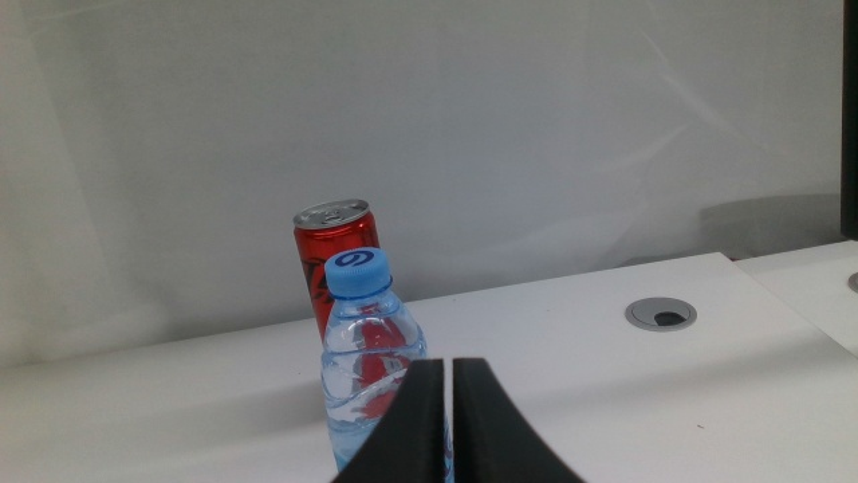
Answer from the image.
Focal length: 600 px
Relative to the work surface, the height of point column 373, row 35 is 25.9 cm.
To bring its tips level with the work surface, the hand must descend 20.3 cm.
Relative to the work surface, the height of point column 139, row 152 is 19.3 cm.
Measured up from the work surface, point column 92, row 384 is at 0.0 cm.
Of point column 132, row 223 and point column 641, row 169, point column 641, row 169 is lower.
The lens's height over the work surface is 27.6 cm.
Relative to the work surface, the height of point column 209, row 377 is 0.0 cm.
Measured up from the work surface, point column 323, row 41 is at 26.1 cm.
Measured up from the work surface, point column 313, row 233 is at 14.8 cm.
